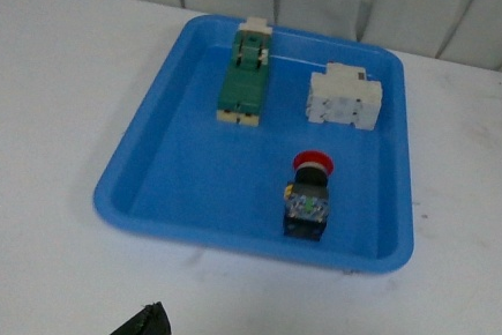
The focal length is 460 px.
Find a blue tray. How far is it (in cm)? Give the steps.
Pixel: (192, 177)
Edges: (134, 116), (408, 165)
Span in pixels = sqrt((408 - 134)^2 + (165 - 116)^2) = 278 px
Actual span: about 25.8 cm
Distance = focal length * actual span / span in pixels = 460 * 25.8 / 278 = 42.7 cm
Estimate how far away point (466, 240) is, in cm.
43.4
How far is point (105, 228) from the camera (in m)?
0.382
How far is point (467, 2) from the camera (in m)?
0.555
